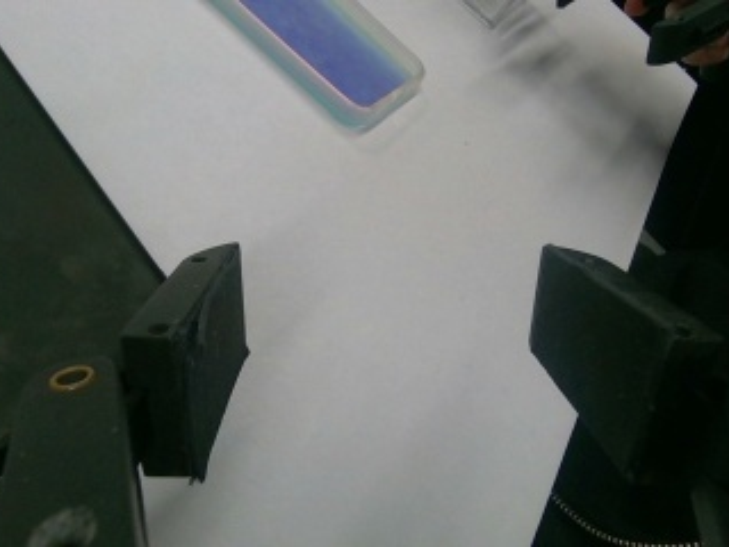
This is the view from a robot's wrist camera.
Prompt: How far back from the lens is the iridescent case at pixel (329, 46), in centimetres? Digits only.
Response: 24.8

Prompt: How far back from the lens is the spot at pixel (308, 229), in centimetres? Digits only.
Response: 18.9

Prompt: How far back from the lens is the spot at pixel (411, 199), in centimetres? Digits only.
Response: 22.6

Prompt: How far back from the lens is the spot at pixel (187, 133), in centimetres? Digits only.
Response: 18.3

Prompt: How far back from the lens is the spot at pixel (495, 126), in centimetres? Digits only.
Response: 29.0

